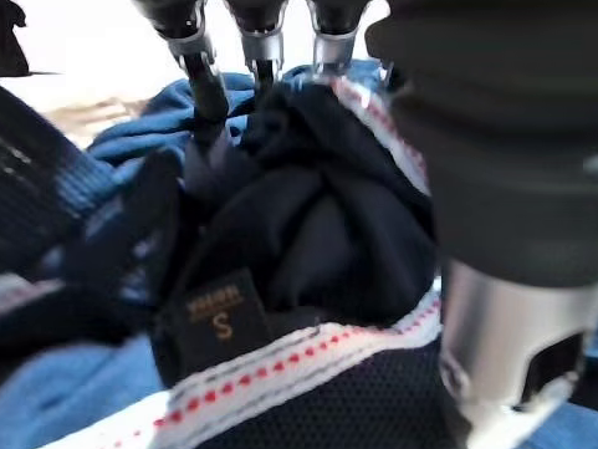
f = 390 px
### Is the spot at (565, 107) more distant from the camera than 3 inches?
Nope

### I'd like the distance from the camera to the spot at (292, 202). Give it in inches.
~5 inches

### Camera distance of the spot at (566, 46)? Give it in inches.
~2 inches

